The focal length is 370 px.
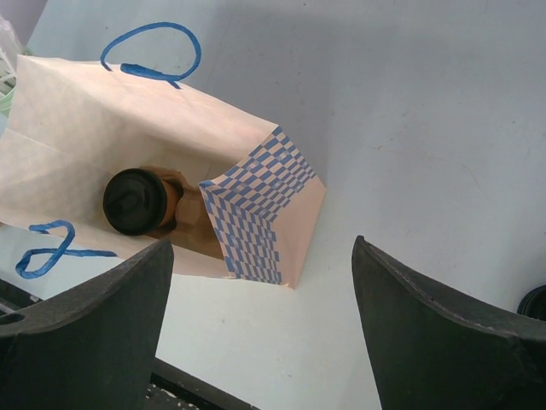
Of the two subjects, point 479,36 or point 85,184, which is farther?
point 479,36

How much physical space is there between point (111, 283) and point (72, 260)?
58.9 centimetres

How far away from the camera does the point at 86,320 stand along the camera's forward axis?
0.077m

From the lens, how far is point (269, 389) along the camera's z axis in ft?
1.620

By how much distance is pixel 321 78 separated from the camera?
0.575 metres

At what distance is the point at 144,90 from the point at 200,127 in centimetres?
6.7

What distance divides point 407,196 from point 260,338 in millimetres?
283

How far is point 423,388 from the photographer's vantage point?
8.4cm

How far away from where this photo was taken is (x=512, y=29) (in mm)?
526

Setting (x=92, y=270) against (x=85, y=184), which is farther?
(x=92, y=270)

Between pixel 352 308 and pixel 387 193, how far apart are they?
165mm

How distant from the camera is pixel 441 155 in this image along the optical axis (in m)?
0.510

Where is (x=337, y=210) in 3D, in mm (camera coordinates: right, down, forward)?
(91, 8, 525)

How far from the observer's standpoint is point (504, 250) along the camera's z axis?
0.468 m

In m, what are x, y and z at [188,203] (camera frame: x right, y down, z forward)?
(-0.121, -0.002, 0.521)

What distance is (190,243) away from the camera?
522mm

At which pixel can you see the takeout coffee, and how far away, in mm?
(135, 202), 467 mm

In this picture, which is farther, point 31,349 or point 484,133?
point 484,133
